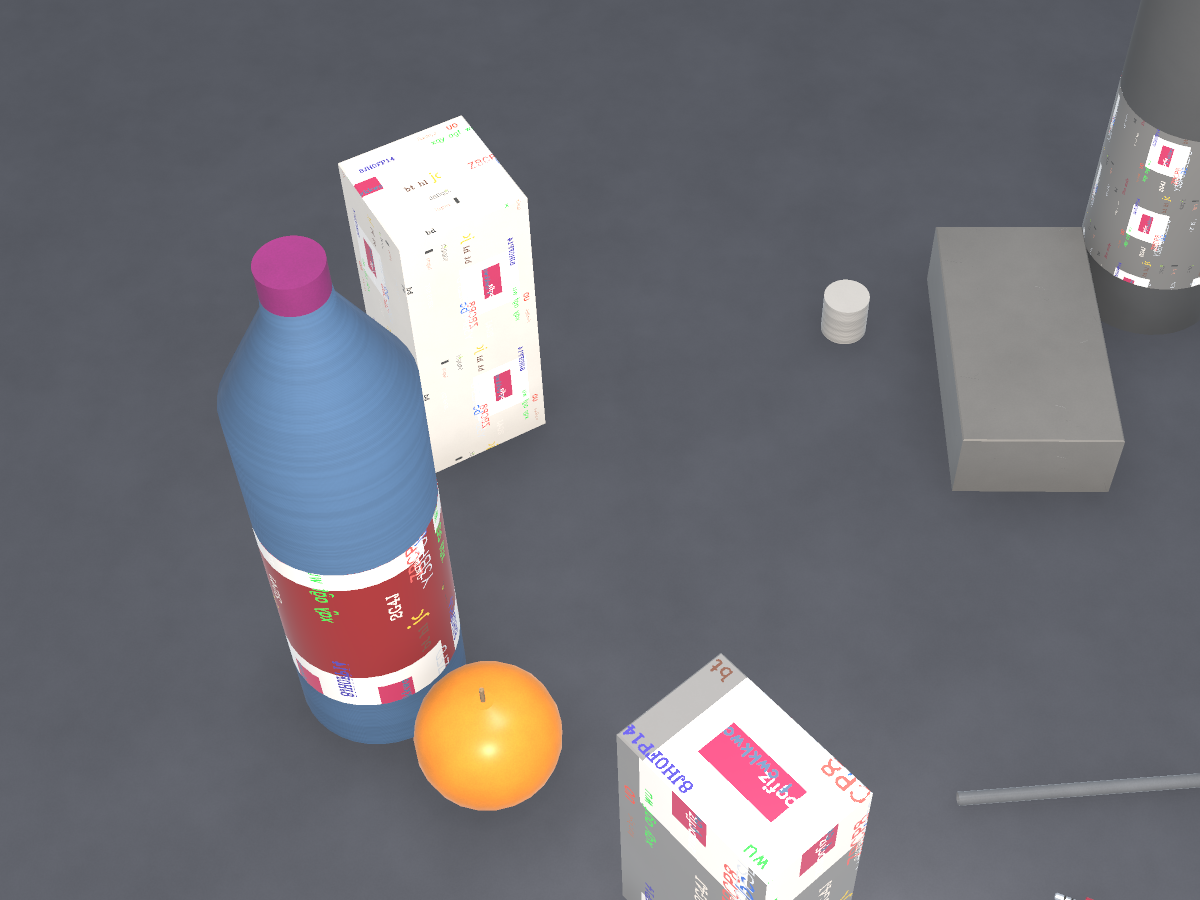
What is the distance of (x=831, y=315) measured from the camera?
106.6 centimetres

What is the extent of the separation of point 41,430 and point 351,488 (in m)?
0.38

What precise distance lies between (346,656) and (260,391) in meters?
0.17

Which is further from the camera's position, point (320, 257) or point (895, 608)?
point (895, 608)

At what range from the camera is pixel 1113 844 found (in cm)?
87.1

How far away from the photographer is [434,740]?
2.796ft

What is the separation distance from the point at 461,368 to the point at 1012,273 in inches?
13.25

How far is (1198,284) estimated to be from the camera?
1.05m

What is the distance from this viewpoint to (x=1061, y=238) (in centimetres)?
106.6

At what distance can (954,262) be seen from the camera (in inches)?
41.57

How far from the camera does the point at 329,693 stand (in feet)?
2.90

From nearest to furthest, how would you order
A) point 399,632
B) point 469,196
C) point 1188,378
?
1. point 399,632
2. point 469,196
3. point 1188,378

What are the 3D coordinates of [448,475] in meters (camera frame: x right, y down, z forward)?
(-0.088, 0.015, 1.026)

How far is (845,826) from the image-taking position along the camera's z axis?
28.27 inches

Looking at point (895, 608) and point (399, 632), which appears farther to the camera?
point (895, 608)

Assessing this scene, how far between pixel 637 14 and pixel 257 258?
0.65m

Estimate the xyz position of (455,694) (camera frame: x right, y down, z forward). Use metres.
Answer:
(-0.070, 0.119, 0.857)
